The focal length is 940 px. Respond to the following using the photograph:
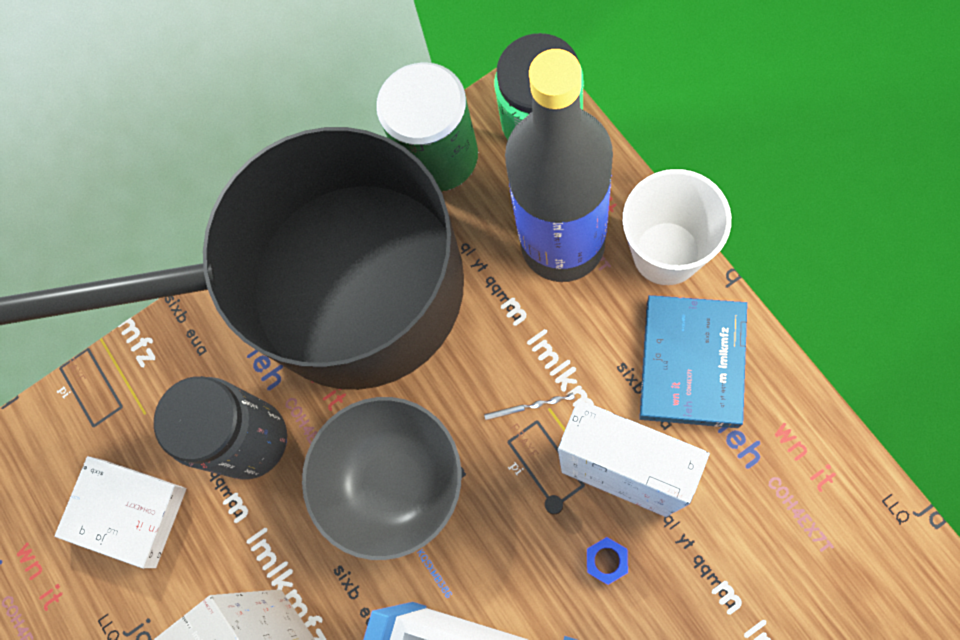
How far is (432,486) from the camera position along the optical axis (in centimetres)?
79.2

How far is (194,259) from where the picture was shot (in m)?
1.56

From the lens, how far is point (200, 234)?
4.950 feet

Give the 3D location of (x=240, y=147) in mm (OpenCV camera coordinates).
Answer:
(-352, -253, 1377)

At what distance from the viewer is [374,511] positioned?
0.79 meters

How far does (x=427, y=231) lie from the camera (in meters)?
0.85

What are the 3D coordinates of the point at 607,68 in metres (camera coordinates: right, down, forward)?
(0.248, -0.489, 1.823)

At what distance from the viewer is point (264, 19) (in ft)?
3.87

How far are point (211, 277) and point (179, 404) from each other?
105 millimetres

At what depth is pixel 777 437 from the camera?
78.0cm

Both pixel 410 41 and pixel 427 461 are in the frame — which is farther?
pixel 410 41

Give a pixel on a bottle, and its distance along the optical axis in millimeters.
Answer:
[559, 174], 630 millimeters

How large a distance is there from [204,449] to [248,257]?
0.20 meters

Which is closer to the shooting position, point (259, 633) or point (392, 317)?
point (259, 633)

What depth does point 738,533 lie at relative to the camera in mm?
763

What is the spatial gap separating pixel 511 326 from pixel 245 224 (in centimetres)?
24.8

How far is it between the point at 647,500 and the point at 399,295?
0.942 feet
